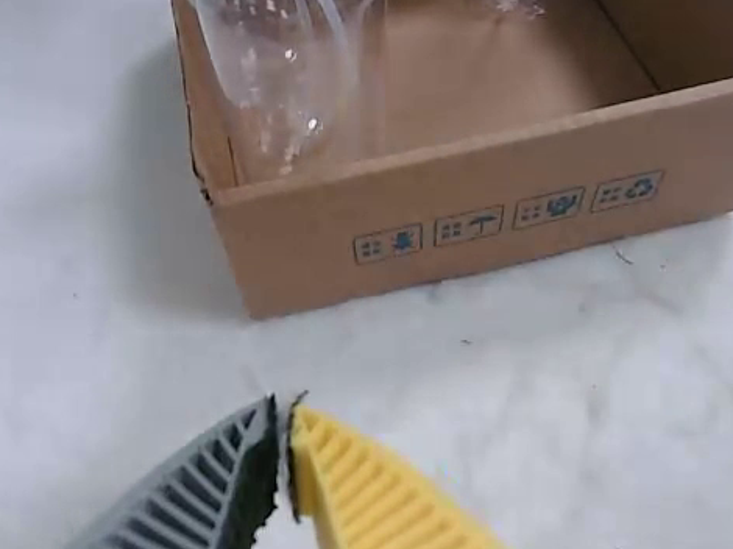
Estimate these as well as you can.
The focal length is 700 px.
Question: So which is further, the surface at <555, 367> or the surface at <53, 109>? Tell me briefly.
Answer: I'd go with the surface at <53, 109>.

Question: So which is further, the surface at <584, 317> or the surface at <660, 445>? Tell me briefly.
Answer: I'd go with the surface at <584, 317>.

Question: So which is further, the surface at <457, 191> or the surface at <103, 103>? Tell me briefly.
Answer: I'd go with the surface at <103, 103>.

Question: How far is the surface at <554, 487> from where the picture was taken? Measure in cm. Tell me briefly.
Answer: 17.1 cm or so.

